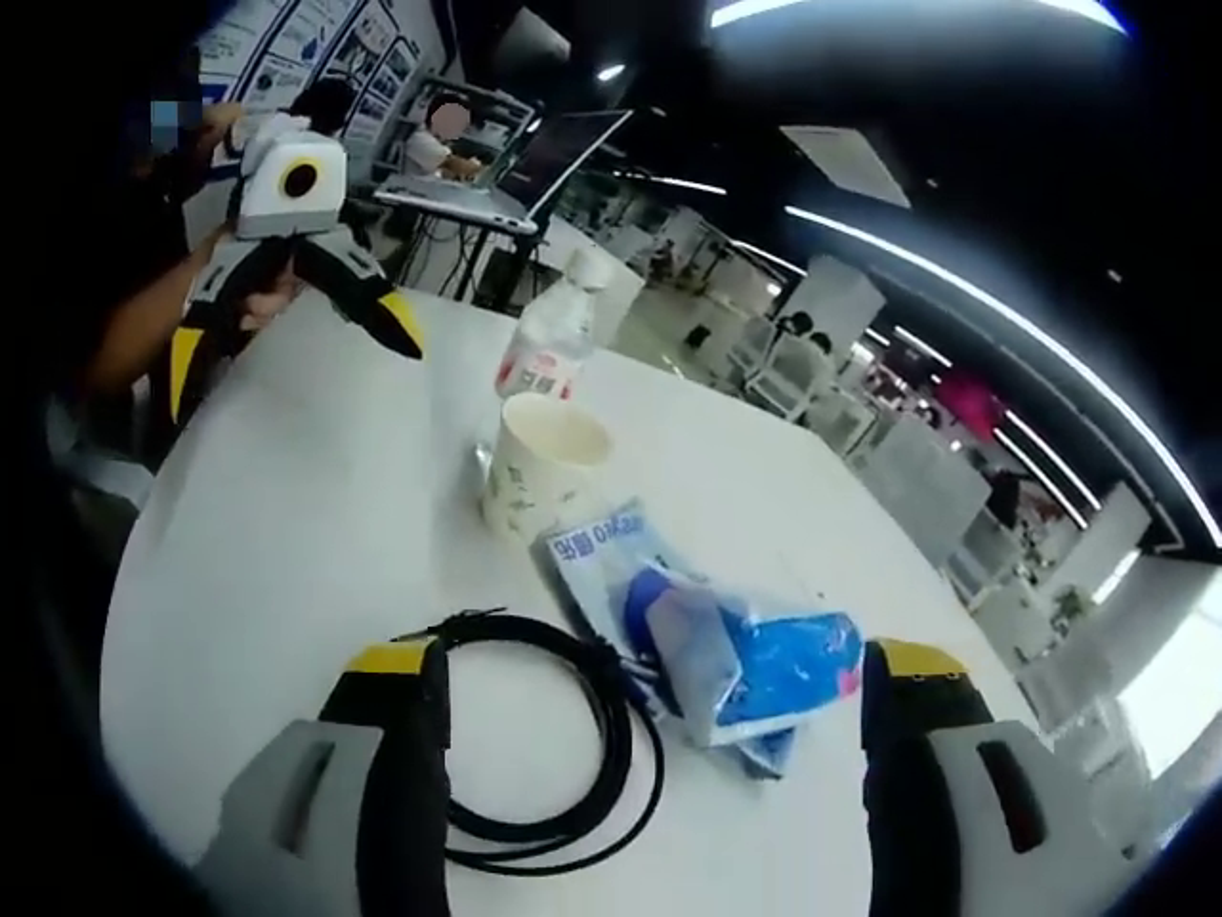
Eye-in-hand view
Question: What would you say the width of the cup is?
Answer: around 6.2 cm

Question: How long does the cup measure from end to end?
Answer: around 9.2 cm

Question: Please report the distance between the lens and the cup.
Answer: around 26.4 cm

